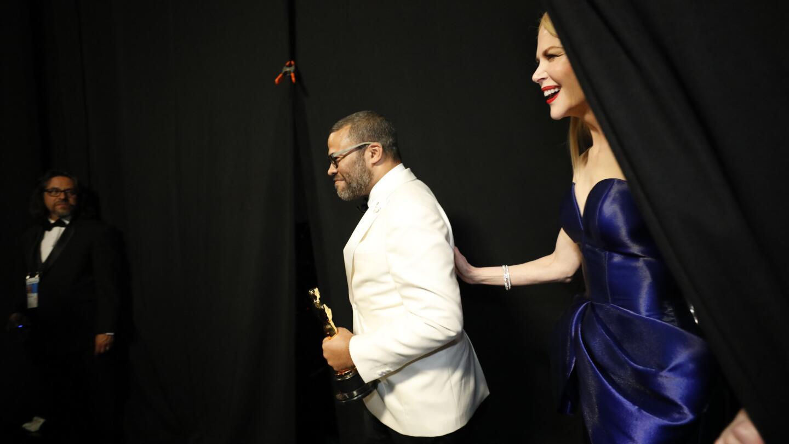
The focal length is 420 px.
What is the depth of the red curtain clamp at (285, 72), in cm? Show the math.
Edge pixels: (292, 60), (292, 83)
Real size ~ 12.7 cm
Size in pixels = 83 - 60 = 23 px
Distance = focal length * real size / size in pixels = 420 * 12.7 / 23 = 231.9 cm
